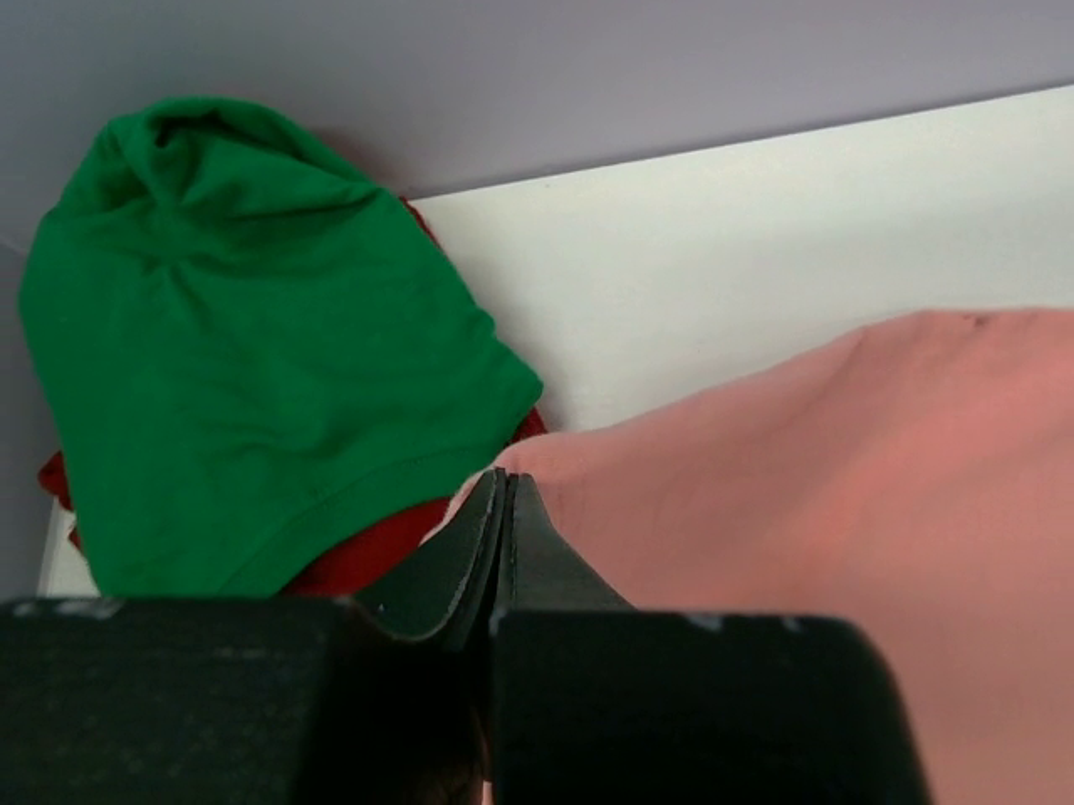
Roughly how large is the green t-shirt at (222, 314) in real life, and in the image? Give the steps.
Physical size ≈ 19.9 cm
Edge pixels: (113, 121), (348, 535)
Size in the image = √((348 - 113)² + (535 - 121)²) = 476 px
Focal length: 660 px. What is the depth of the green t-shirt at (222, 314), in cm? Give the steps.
Depth = focal length · physical size / size in the image = 660 · 19.9 / 476 = 27.6 cm
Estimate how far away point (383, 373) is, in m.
0.270
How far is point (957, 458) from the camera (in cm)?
25.8
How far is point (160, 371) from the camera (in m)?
0.283
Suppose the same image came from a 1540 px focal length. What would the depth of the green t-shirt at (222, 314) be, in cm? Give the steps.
Depth = focal length · physical size / size in the image = 1540 · 19.9 / 476 = 64.4 cm
